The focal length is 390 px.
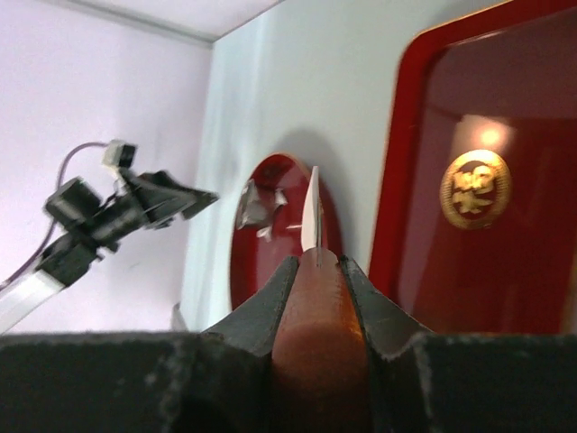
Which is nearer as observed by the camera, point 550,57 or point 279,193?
point 550,57

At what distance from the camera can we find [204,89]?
1.042 meters

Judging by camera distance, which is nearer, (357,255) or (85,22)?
(357,255)

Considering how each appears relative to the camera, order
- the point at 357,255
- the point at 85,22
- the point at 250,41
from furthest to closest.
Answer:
the point at 85,22 > the point at 250,41 > the point at 357,255

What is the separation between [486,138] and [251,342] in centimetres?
24.6

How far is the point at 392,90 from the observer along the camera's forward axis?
13.84 inches

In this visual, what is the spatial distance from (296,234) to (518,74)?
31.2 cm

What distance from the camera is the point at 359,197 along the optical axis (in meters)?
0.385

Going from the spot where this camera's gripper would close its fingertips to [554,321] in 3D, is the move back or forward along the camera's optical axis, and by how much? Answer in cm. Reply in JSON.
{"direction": "forward", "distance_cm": 5.6}

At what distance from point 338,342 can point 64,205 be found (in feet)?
2.168

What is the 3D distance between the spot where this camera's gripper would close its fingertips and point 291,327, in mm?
78

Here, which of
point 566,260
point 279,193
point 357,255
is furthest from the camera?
point 279,193

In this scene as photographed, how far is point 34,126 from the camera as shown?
913mm

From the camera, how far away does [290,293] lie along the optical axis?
100 mm

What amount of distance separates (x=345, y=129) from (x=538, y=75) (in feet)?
0.697

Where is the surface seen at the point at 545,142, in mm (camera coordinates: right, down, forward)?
(154, -44, 218)

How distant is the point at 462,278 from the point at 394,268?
2.73 inches

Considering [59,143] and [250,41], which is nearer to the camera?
[250,41]

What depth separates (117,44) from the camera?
3.076 feet

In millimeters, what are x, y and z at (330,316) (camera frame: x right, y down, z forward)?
(8, 19, 74)

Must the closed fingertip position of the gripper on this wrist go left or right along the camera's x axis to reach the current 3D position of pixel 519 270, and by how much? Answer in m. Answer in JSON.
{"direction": "right", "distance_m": 0.130}

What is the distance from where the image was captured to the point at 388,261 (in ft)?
1.081

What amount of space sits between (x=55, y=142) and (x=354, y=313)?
1.031 metres

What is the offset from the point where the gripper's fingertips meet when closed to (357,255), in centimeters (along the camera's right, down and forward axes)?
(5.6, 2.1, 23.1)

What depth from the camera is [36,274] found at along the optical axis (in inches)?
25.46

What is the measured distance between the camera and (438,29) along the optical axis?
0.281 meters

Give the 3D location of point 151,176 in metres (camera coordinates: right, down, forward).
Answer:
(-0.241, -0.071, 0.708)
